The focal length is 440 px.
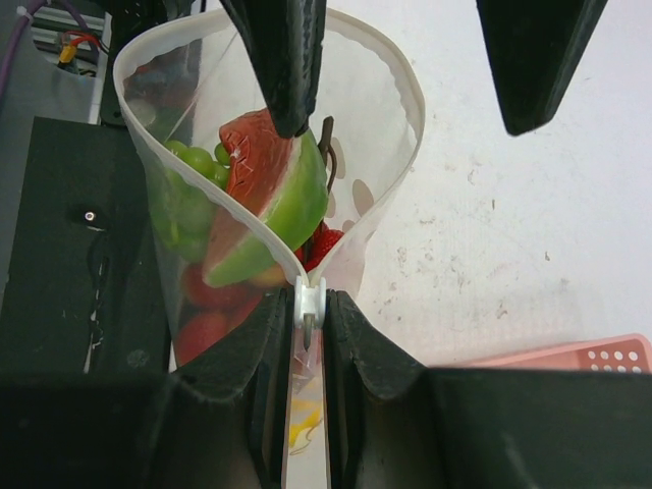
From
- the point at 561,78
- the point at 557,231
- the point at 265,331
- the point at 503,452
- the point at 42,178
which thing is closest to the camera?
the point at 503,452

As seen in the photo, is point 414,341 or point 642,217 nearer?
point 414,341

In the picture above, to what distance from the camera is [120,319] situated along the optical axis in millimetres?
379

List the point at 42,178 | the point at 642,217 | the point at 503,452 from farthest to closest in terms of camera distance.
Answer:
the point at 642,217 > the point at 42,178 > the point at 503,452

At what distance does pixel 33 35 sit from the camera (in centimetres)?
39.6

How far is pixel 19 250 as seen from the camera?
36.4cm

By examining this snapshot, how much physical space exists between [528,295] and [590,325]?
0.308ft

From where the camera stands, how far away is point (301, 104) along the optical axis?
0.10 meters

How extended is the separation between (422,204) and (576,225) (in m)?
0.22

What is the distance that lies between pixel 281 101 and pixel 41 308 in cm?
35.7

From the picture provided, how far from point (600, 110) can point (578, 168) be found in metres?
0.10

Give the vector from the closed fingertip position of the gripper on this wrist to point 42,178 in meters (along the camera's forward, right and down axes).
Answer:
(0.228, -0.241, -0.075)

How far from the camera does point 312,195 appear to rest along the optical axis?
21.8cm

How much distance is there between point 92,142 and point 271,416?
0.39 m

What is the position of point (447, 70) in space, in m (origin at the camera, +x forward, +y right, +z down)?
(0.542, 0.149, -0.213)

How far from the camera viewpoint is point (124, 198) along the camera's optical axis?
396 mm

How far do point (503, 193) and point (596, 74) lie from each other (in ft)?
0.84

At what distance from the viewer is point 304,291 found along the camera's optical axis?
13.0 cm

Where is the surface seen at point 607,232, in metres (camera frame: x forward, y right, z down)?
(0.571, 0.362, -0.015)

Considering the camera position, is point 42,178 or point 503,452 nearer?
point 503,452

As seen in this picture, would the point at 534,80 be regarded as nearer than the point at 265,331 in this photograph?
No

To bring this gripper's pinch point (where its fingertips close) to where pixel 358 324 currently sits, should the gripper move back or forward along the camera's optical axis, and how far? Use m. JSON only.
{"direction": "back", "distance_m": 0.042}

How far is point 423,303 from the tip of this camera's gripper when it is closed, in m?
0.34

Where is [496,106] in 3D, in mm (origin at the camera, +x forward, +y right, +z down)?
(554, 213, -173)

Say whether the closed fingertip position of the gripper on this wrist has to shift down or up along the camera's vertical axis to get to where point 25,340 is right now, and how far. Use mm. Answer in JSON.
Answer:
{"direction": "down", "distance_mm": 61}

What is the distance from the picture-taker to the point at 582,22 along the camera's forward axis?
0.381ft

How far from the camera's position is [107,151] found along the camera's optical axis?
0.40 metres
